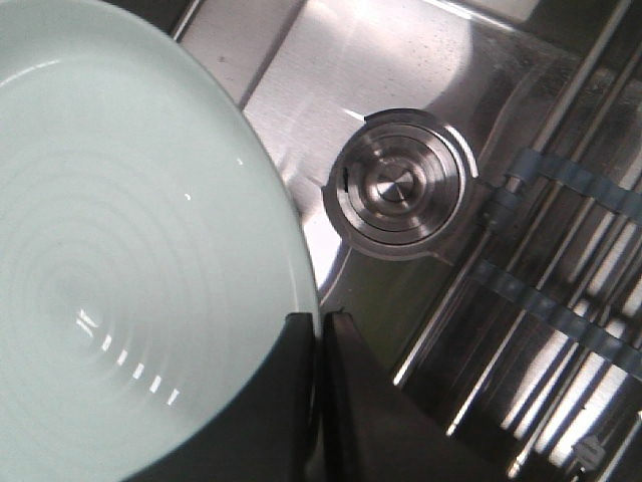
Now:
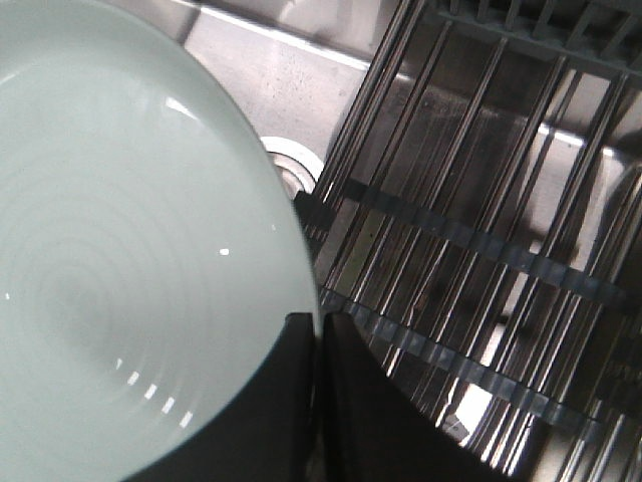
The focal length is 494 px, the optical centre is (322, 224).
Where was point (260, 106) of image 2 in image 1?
[403, 77]
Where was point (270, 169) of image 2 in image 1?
moved
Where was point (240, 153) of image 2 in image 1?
moved
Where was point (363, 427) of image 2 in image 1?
on the gripper
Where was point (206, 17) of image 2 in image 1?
out of view
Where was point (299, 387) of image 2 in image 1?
on the gripper
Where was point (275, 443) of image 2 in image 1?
on the gripper
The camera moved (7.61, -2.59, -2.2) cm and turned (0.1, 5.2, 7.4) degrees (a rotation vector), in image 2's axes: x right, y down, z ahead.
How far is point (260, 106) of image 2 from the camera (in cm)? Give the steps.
Match in image 1: (403, 77)
Lens distortion: small
Without the rotation = (403, 77) rotated by (-0.1, -5.2, -7.4) degrees = (338, 73)
Parallax in x = 338 - 260 = 78 px
Pixels from centre = 338 - 322 = 16 px
Depth = (focal length * move right - pixels from centre * move ahead) / parallax = (494 * 7.61 - 16 * (-2.2)) / 78 = (3759.34 - (-35.2)) / 78 = 3794.54 / 78 = 48.6 cm
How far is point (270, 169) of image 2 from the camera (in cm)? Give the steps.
Match in image 1: it moved, so can't triangulate
Depth by eye: about 13.2 cm
